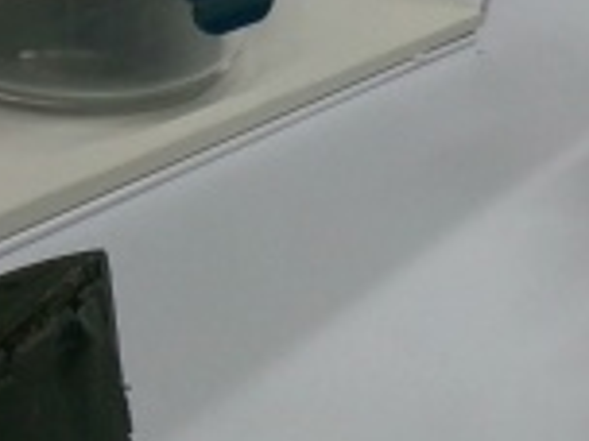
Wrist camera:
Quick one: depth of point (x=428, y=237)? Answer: about 297 mm
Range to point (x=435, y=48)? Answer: about 409 mm
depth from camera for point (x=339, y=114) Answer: about 357 mm
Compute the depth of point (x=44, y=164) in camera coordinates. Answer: about 281 mm
